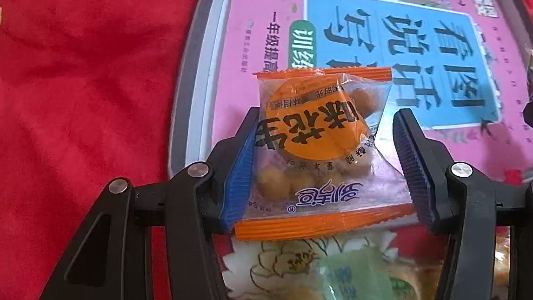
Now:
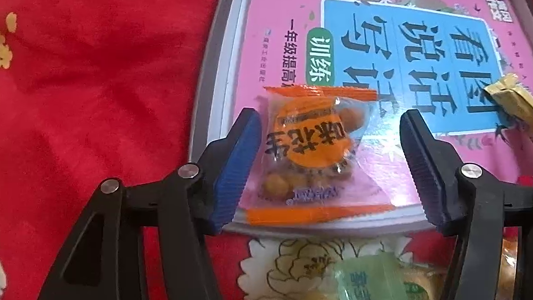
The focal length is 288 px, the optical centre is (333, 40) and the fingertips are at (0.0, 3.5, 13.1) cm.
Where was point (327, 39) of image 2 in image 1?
[310, 32]
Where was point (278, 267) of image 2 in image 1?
[262, 263]
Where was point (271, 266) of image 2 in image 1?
[254, 262]
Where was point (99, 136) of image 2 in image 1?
[83, 127]
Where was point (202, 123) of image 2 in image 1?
[183, 114]
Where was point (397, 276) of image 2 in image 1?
[383, 272]
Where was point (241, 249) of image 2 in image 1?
[224, 243]
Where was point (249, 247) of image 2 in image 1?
[231, 242]
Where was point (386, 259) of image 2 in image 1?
[371, 254]
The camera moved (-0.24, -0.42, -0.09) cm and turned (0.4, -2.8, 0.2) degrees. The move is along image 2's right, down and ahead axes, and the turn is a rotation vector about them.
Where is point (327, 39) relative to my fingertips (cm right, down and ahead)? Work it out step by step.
Same point in image 1: (310, 32)
Lens distortion: small
Without the rotation = (310, 32) rotated by (-0.4, 2.8, -0.2) degrees = (324, 34)
Shift in y = 34 − 39 = -5 px, too small to triangulate
Depth by eye ≈ 21.2 cm
Right of the camera = (x − centre x) × depth / focal length = (327 − 333) × 21.2 / 288 = -0.4 cm
Down from the camera = (y − centre y) × depth / focal length = (39 − 40) × 21.2 / 288 = -0.1 cm
Offset = (right, down, depth) − fingertips = (-0.4, -0.1, 21.2) − (0.0, 3.5, 13.1) = (-0.4, -3.6, 8.1) cm
Would the fingertips close on that exact spot? no
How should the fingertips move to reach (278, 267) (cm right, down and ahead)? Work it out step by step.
Same point in image 1: (262, 263)
Lens distortion: too large to triangulate
Depth by eye ≈ 12.3 cm
Right of the camera ≈ -3.1 cm
Down from the camera ≈ 12.9 cm
Offset = (right, down, depth) − fingertips = (-3.1, 12.9, 12.3) − (0.0, 3.5, 13.1) = (-3.1, 9.4, -0.8) cm
Would the fingertips close on that exact spot? no
